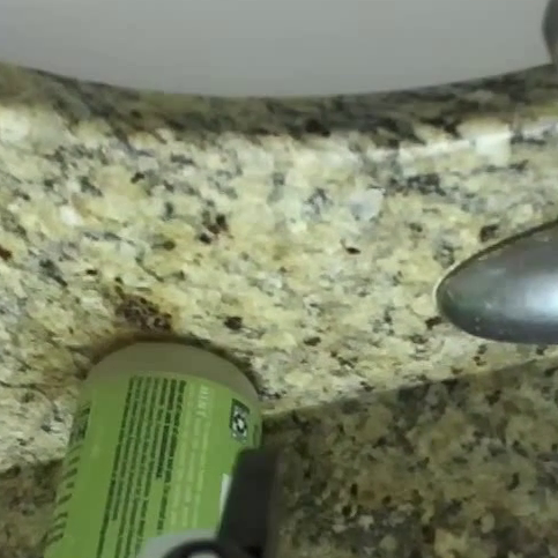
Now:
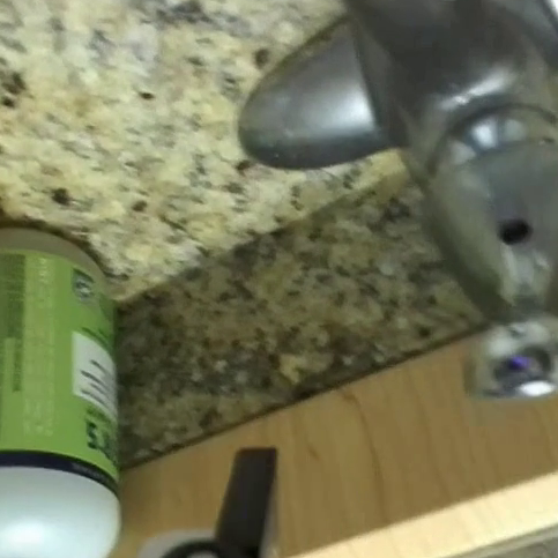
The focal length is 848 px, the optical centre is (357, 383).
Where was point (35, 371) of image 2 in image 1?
[183, 524]
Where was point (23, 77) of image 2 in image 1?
[228, 220]
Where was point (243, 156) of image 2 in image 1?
[436, 313]
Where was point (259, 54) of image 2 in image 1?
[486, 229]
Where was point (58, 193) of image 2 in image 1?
[232, 320]
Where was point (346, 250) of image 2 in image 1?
[527, 424]
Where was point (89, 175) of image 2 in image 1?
[269, 309]
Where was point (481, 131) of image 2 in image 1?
out of view
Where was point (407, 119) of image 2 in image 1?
out of view
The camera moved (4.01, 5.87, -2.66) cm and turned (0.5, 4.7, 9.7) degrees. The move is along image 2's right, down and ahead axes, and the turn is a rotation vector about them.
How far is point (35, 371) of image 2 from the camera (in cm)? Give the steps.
Match in image 1: (183, 524)
Lens distortion: small
Without the rotation = (183, 524) rotated by (-0.5, -4.7, -9.7) degrees = (137, 568)
Parallax in y = 568 - 371 = 197 px
Pixels from centre = 568 - 383 = 185 px
Depth = (focal length * move down - pixels from centre * move ahead) / parallax = (848 * 5.87 - 185 * (-2.66)) / 197 = (4977.76 - (-492.1)) / 197 = 5469.86 / 197 = 27.8 cm
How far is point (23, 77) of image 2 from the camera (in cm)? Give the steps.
Match in image 1: (228, 220)
Lens distortion: small
Without the rotation = (228, 220) rotated by (-0.5, -4.7, -9.7) degrees = (131, 255)
Parallax in y = 255 - 77 = 178 px
Pixels from centre = 255 - 383 = -128 px
Depth = (focal length * move down - pixels from centre * move ahead) / parallax = (848 * 5.87 - (-128) * (-2.66)) / 178 = (4977.76 - 340.48) / 178 = 4637.28 / 178 = 26.1 cm
